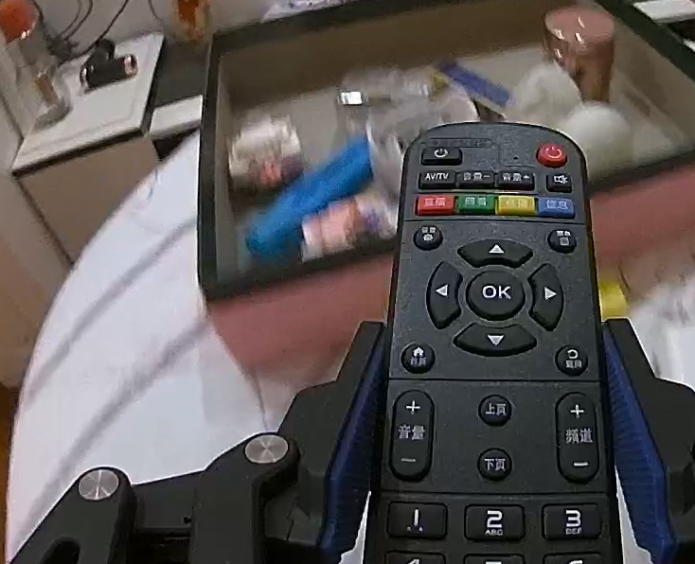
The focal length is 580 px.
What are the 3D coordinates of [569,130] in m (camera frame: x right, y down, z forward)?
(0.110, -0.076, 0.270)

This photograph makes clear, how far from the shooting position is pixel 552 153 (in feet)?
0.434

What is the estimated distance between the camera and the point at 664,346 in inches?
8.91

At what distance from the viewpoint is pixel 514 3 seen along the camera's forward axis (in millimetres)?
385

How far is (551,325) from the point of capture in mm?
110

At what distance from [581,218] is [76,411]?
0.821 feet

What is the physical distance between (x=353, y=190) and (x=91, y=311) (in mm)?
163

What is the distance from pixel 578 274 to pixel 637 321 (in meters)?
0.147

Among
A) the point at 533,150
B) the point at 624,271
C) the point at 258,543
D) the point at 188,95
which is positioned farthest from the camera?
the point at 188,95

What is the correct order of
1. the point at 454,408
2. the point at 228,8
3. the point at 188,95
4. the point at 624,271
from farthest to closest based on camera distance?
the point at 228,8
the point at 188,95
the point at 624,271
the point at 454,408

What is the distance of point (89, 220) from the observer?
1.112 meters

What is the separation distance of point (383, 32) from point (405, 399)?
34.4cm

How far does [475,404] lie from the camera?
0.105m

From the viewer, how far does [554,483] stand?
0.315ft

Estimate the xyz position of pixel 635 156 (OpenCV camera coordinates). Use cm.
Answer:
(16.4, -7.0, 29.9)

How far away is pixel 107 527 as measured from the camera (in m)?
0.074

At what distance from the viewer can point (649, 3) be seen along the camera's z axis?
3.409 ft

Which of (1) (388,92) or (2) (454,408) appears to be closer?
(2) (454,408)

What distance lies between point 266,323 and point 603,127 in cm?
18.8

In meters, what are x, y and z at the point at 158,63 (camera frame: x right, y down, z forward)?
(-0.431, -0.448, 1.168)

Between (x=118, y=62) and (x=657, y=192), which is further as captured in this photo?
(x=118, y=62)

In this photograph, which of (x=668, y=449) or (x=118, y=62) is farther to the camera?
(x=118, y=62)

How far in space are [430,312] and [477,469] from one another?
34mm
